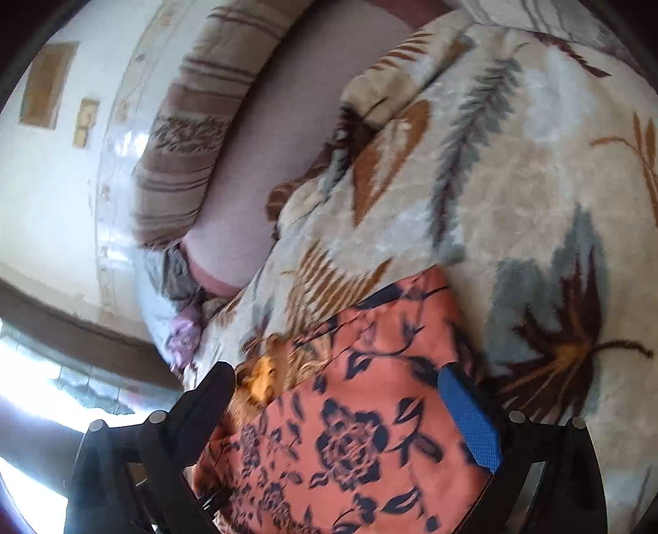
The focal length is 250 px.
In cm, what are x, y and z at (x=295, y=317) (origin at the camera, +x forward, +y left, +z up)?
(30.4, 4.6, -3.4)

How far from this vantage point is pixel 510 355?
0.361 feet

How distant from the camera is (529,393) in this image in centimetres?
9.3

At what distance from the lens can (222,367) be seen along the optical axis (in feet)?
0.32

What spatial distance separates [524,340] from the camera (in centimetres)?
10.4

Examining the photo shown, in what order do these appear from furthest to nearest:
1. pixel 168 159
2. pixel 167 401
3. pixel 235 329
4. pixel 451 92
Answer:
1. pixel 167 401
2. pixel 235 329
3. pixel 168 159
4. pixel 451 92

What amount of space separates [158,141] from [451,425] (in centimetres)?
44.0

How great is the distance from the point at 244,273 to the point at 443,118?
1.538 feet

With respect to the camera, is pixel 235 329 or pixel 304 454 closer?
pixel 304 454

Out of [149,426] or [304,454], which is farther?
[304,454]

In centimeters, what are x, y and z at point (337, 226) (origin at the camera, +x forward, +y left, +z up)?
(29.0, -0.5, 7.3)

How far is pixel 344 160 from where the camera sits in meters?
0.29

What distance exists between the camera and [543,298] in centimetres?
9.9

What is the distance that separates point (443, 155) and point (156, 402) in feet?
4.80

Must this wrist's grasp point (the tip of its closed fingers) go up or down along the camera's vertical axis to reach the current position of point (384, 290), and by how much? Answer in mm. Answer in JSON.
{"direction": "up", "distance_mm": 36}

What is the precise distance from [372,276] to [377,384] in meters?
0.10

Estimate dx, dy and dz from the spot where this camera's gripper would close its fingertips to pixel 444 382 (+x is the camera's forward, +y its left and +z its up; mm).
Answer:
(-33, -46, -3)

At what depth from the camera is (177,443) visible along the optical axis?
58mm

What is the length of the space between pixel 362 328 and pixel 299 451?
135 millimetres

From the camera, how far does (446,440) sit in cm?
11.2

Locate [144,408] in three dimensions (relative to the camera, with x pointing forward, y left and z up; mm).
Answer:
(908, 952, -604)

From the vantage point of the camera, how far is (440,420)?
12.0 centimetres

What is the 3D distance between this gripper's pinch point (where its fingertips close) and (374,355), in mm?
48

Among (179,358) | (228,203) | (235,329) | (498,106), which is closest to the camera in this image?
(498,106)

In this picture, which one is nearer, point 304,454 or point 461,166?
point 461,166

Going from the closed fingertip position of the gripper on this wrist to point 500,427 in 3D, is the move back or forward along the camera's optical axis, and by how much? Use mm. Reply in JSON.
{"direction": "back", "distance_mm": 70}

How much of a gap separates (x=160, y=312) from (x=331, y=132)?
72.3cm
